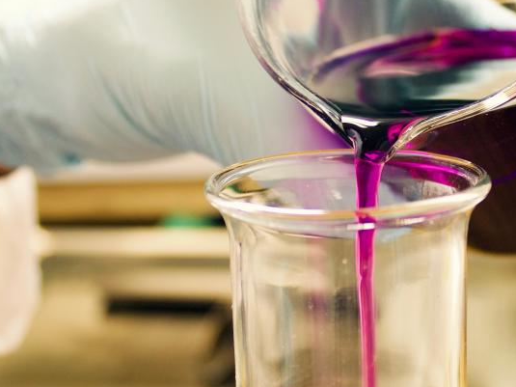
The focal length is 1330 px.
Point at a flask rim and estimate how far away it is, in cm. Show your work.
Pixel: (354, 215)
Endpoints: (207, 195), (490, 188)
Apparent size = √((490 − 207)² + (195 − 188)²) = 283 px
Real size ≈ 5.6 cm
Depth = focal length × real size / apparent size = 1330 × 5.6 / 283 = 26.3 cm
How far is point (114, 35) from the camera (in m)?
0.371
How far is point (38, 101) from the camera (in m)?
0.386
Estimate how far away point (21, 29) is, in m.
0.382
